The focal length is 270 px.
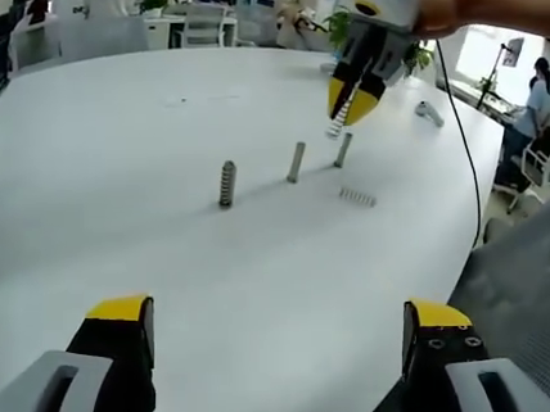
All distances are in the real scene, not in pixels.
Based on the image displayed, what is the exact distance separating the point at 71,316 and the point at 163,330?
8.7 cm

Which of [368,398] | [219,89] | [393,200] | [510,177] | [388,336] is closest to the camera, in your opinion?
[368,398]

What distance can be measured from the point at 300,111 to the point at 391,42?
367 millimetres

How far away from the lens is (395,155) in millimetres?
508

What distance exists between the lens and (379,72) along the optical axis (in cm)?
25.0

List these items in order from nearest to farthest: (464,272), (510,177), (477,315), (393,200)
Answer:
1. (477,315)
2. (464,272)
3. (393,200)
4. (510,177)

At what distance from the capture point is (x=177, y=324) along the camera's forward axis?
7.82 inches

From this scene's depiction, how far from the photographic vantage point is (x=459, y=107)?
1.246m

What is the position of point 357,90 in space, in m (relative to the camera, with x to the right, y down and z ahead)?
(0.090, -0.125, 0.267)

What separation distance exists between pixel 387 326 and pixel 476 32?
237.53 inches

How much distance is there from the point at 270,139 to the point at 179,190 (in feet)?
0.661

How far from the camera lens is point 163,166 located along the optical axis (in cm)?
34.9

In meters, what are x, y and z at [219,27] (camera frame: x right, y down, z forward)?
(-0.654, -1.992, 2.538)

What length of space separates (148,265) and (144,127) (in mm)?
283

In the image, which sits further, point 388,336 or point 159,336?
point 388,336

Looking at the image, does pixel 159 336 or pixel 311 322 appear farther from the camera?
pixel 311 322

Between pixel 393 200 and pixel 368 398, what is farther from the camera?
pixel 393 200

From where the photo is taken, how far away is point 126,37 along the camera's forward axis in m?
0.908

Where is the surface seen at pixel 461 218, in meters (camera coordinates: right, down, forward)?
(0.314, 0.030, 0.380)

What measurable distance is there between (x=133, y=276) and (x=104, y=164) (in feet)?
0.632

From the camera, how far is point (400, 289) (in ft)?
0.856

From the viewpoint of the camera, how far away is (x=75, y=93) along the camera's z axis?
0.492 m

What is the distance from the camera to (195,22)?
2383 mm
